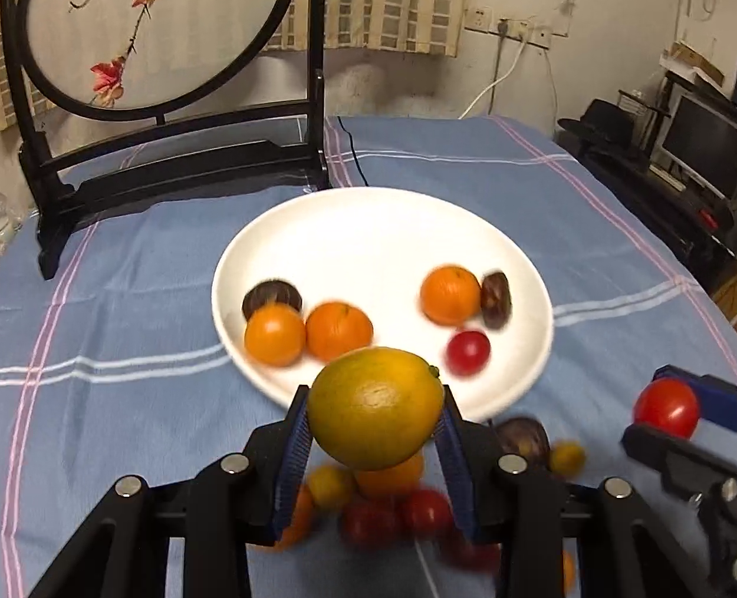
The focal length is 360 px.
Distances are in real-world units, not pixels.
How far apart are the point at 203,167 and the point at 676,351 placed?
1.747 feet

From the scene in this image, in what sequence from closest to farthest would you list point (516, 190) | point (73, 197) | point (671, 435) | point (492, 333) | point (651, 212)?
point (671, 435) < point (492, 333) < point (73, 197) < point (516, 190) < point (651, 212)

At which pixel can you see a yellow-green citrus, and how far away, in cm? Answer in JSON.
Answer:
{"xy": [376, 408], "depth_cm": 9.2}

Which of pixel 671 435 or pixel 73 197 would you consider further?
pixel 73 197

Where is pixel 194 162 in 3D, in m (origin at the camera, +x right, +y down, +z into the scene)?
(-0.192, -0.152, 0.349)

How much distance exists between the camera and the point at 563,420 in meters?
0.216

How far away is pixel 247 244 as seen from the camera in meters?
0.285

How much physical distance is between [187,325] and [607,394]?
1.093 feet

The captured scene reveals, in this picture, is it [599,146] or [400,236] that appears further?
[599,146]

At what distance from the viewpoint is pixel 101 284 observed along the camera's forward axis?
278mm

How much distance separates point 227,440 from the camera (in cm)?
19.8

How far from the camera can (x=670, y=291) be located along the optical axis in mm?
307

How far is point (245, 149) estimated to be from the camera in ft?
1.188

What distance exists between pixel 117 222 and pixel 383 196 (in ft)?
1.021

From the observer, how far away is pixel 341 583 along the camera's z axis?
0.146 meters

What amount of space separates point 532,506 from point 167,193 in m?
0.459

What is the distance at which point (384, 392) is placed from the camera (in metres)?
0.093

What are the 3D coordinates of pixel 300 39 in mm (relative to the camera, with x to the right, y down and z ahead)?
(-173, -658, 733)
